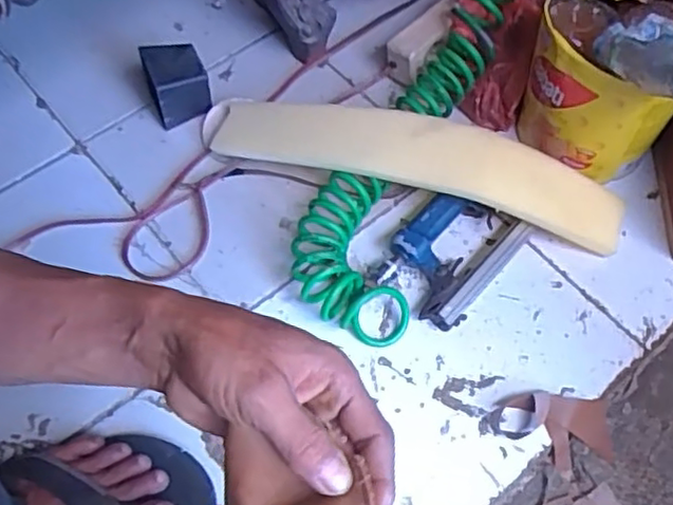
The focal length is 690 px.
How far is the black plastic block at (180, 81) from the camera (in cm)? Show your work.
Edges: (143, 45), (171, 128)
True size ≈ 10.1 cm
Size in pixels = sqrt((171 - 143)^2 + (128 - 45)^2) = 88 px
Distance from the camera = focal length * true size / size in pixels = 690 * 10.1 / 88 = 79.2 cm
